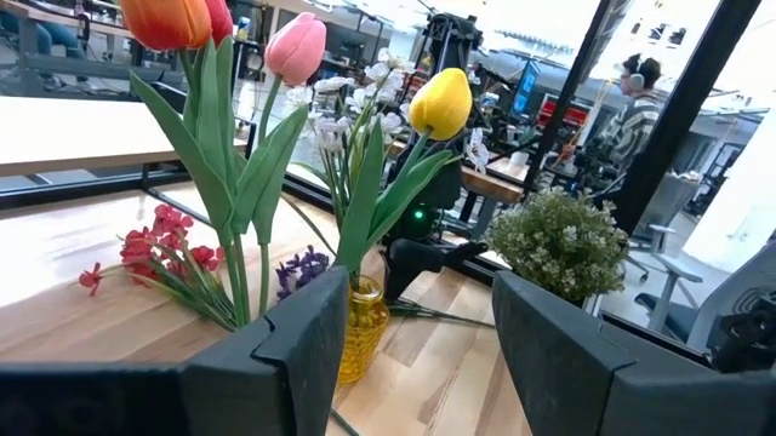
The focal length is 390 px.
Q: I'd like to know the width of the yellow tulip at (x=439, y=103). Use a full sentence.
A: The estimated width of the yellow tulip at (x=439, y=103) is 0.039 meters.
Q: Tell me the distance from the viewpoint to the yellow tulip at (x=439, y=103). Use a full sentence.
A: The range from the camera to the yellow tulip at (x=439, y=103) is 0.213 meters.
